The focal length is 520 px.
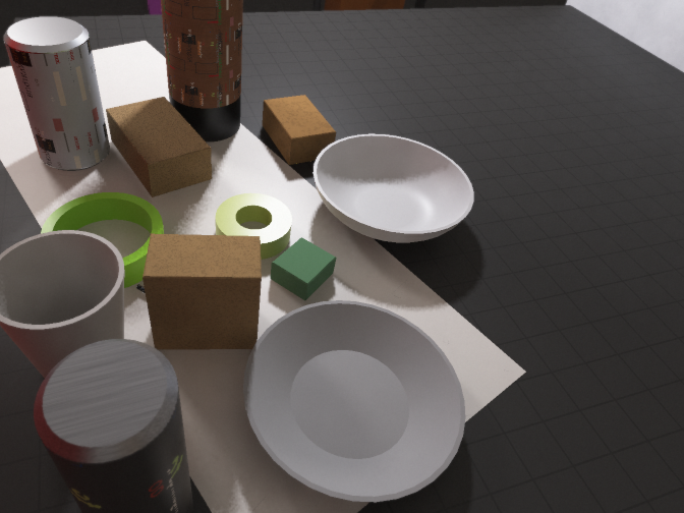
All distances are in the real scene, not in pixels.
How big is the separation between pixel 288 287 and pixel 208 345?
8.3 cm

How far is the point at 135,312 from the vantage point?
376 millimetres

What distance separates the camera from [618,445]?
0.368 m

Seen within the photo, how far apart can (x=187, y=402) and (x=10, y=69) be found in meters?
0.503

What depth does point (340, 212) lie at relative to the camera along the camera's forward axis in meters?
0.436

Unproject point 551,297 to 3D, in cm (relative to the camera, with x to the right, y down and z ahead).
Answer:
(17.7, 3.5, 45.9)

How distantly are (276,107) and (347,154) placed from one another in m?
0.100

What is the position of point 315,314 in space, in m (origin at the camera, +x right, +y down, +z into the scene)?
(-0.020, 0.042, 0.379)

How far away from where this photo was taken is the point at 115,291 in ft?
0.932

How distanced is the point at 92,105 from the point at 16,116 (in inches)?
5.69

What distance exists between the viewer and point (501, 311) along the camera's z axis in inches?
17.23

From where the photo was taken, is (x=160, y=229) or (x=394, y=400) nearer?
(x=394, y=400)

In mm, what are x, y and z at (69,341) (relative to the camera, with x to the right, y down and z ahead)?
(-151, 47, 276)

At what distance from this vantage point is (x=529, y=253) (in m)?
0.495

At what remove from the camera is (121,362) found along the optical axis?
7.85 inches

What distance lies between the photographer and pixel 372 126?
615mm

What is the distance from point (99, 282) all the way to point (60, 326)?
7.3 centimetres

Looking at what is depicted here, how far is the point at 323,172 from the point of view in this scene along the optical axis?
0.493 metres

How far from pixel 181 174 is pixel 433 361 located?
0.280 m

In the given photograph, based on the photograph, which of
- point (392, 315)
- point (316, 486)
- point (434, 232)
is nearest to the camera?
point (316, 486)

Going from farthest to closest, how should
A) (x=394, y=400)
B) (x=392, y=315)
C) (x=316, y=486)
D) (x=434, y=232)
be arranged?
(x=434, y=232)
(x=392, y=315)
(x=394, y=400)
(x=316, y=486)

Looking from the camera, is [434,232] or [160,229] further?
[434,232]
